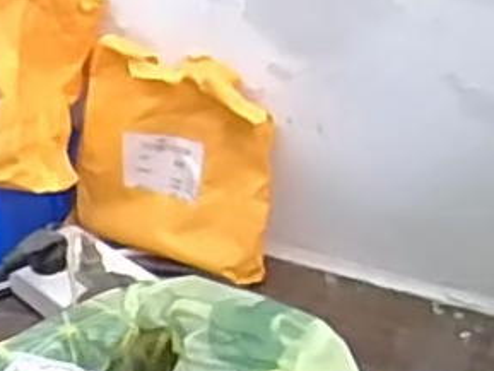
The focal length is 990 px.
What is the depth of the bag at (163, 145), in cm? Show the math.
Opposite edges: (208, 57), (208, 274)
Actual size ≈ 17.2 cm
Size in the image = 274 - 57 = 217 px
Distance = focal length × actual size / size in the image = 990 × 17.2 / 217 = 78.5 cm
